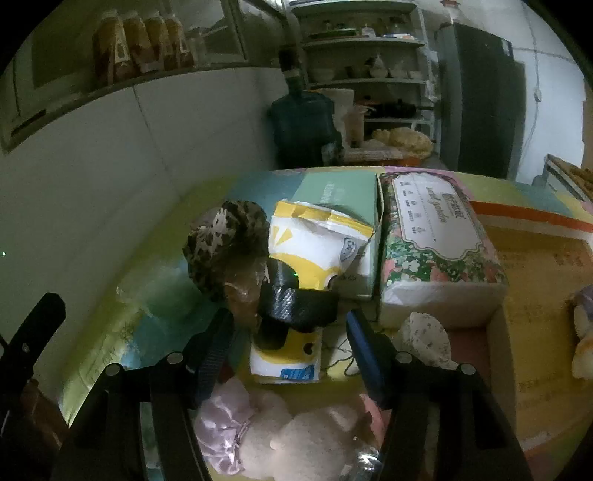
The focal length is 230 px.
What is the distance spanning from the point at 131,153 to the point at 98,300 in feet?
0.795

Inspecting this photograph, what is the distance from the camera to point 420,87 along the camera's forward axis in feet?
4.176

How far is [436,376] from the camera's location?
61 millimetres

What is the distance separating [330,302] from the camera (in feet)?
0.370

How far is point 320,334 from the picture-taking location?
124 millimetres

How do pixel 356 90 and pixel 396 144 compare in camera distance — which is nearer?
pixel 396 144

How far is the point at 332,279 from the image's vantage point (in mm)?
116

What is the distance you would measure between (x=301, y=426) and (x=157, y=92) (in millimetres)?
528

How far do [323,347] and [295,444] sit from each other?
3.07 inches

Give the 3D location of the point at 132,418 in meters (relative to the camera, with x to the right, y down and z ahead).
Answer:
(-0.052, 0.054, 0.045)

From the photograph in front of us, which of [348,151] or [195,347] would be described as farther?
[348,151]

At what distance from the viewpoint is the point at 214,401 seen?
106 millimetres

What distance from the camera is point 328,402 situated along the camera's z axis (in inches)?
4.65

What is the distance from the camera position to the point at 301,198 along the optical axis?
0.169 m

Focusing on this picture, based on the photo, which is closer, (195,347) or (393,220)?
(195,347)

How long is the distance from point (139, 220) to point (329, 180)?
320mm

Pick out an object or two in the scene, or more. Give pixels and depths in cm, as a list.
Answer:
- black roll (296, 303): 11.0 cm

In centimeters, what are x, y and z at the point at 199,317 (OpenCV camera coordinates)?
(-8.2, 5.8, 18.8)
